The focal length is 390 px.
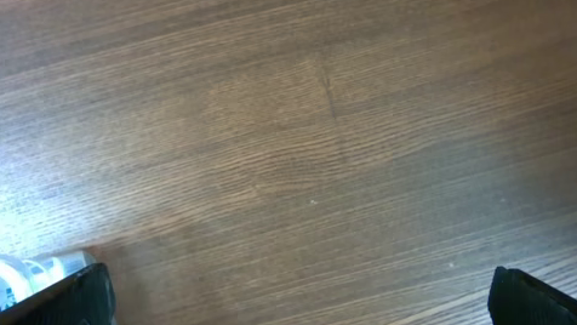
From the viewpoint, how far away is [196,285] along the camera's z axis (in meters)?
0.302

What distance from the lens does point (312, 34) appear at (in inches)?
12.45

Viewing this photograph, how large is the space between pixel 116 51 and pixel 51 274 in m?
0.167

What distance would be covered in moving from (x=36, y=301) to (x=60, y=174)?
10.39 inches

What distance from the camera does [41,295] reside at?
0.077 m

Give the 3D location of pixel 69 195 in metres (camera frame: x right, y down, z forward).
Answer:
(-0.163, 0.025, 0.305)

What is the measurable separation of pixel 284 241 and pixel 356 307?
75 mm

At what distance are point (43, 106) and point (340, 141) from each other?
0.757 feet

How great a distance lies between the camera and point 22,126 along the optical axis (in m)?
0.308

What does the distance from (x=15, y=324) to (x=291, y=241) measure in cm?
24.4

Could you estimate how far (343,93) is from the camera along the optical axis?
1.028 feet

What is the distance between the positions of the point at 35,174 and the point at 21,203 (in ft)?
0.076

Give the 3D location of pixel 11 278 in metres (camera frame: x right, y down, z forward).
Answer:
(-0.169, 0.071, 0.254)

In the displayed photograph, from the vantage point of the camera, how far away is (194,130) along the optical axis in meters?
0.310

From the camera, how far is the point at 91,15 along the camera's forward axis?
31.4cm

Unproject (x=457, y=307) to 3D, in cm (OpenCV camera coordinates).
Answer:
(13.2, 11.3, 30.4)

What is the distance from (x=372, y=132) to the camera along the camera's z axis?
312 millimetres

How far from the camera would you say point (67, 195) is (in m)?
0.305
